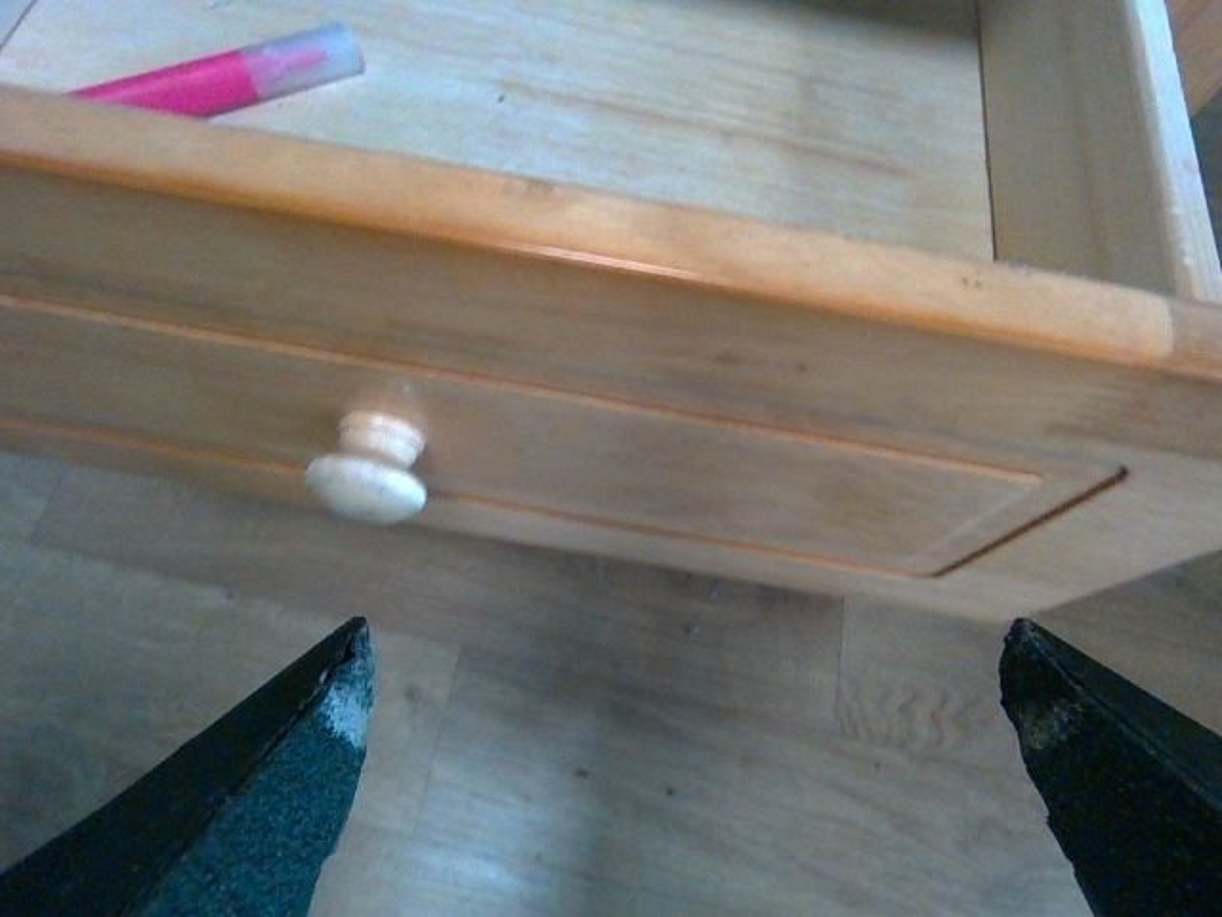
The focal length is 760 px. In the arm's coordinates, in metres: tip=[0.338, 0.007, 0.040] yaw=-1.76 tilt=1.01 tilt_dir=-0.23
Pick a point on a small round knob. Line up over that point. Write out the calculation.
Small round knob: at (367, 476)
Spot straight below the gripper: (578, 816)
Offset right in the picture ≈ -0.055 m
Offset up in the picture ≈ 0.042 m
Picture right, in the arm's axes = (cos(yaw), sin(yaw)) = (cos(-1.76), sin(-1.76)) = (-0.188, -0.982)
Picture up, in the arm's axes = (-sin(yaw), cos(yaw)) = (0.982, -0.188)
Move = offset right × picture right + offset up × picture up = -0.055 × (-0.188, -0.982) + 0.042 × (0.982, -0.188) = (0.052, 0.046) m
Target = tip + move = (0.338, 0.007) + (0.052, 0.046) = (0.390, 0.053) m
Distance to move = √(0.052² + 0.046²) = 0.069 m
Lined up before the move (within 0.02 m)? 0.069 ≥ 0.02, so no
